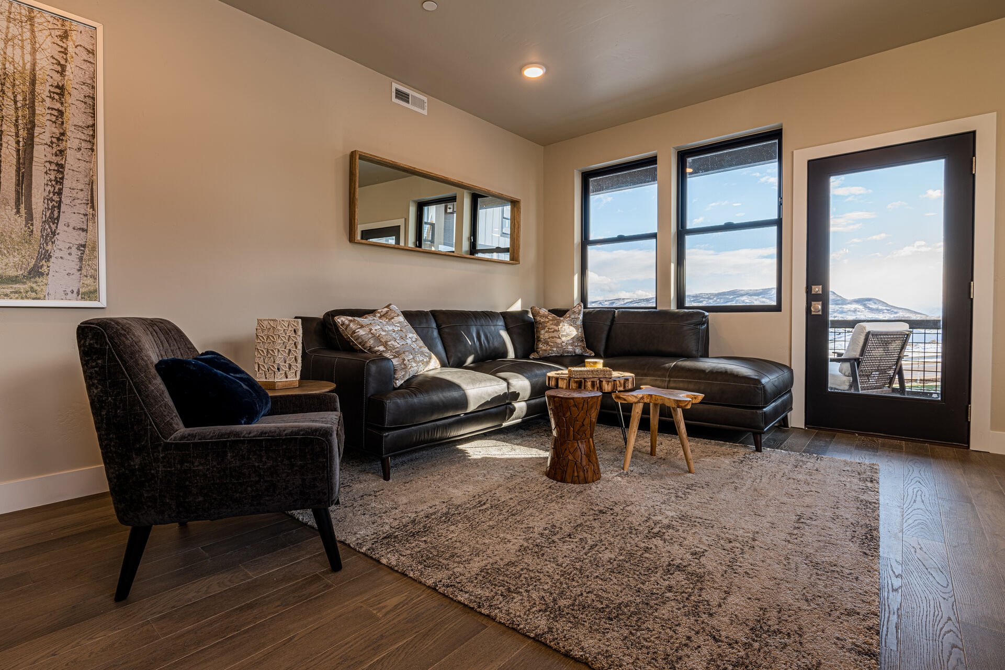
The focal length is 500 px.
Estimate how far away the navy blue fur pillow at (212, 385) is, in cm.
162.9
